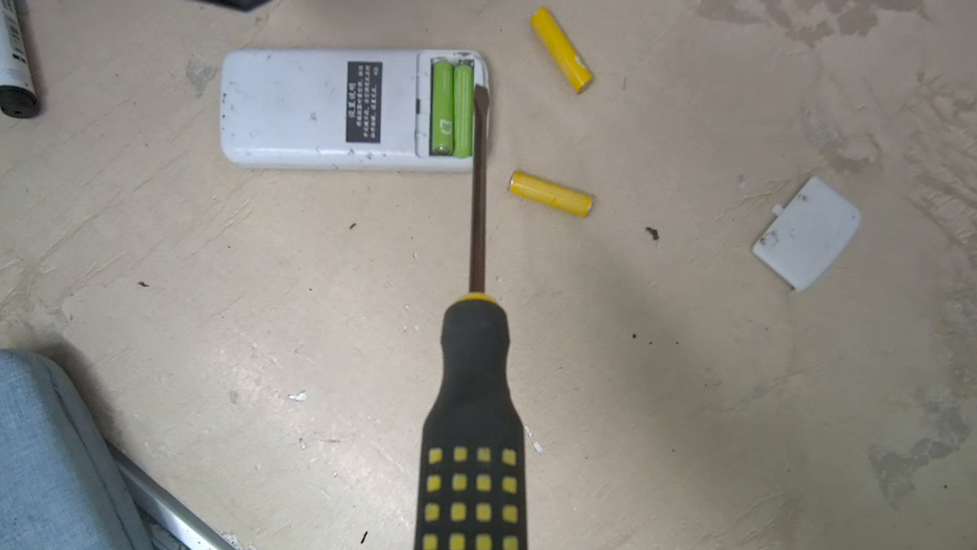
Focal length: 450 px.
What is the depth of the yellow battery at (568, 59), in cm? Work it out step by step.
Actual size ≈ 4.3 cm
Edges: (536, 12), (586, 86)
Size in pixels = √((586 - 536)² + (86 - 12)²) = 89 px
Distance from the camera = focal length × actual size / size in pixels = 450 × 4.3 / 89 = 21.7 cm
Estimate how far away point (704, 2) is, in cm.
23.6
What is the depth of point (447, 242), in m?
0.239
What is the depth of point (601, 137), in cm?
23.7
